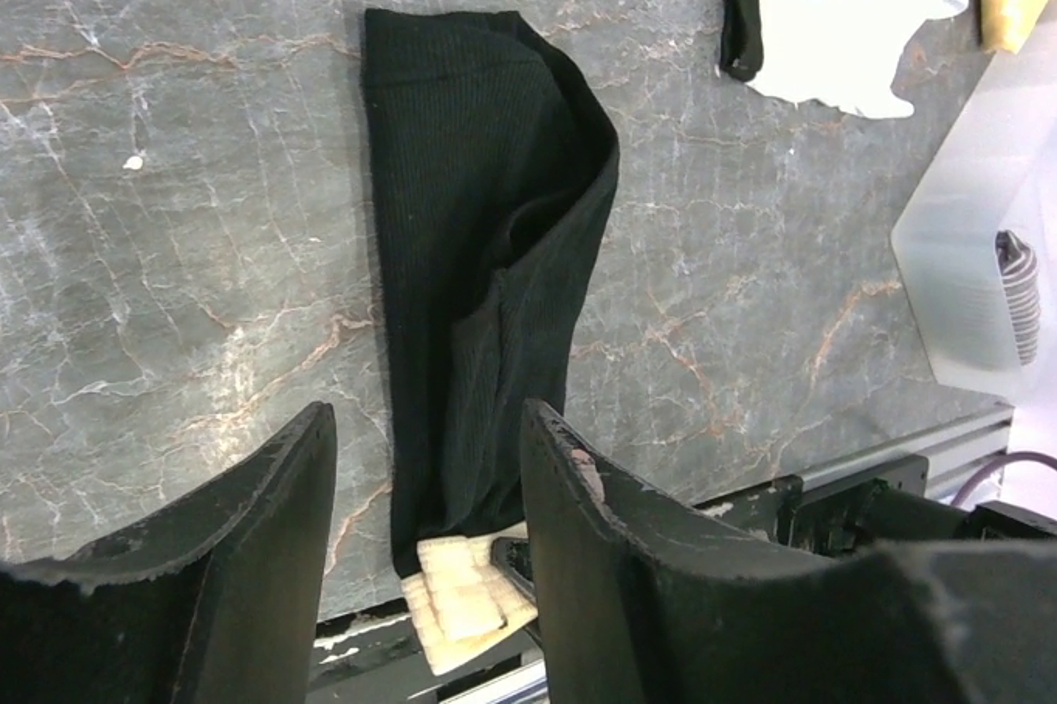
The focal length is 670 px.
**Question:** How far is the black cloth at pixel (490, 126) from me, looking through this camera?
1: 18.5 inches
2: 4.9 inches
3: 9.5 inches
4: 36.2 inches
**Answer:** 3: 9.5 inches

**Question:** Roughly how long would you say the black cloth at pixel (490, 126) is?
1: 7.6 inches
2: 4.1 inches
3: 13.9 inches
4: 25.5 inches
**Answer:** 1: 7.6 inches

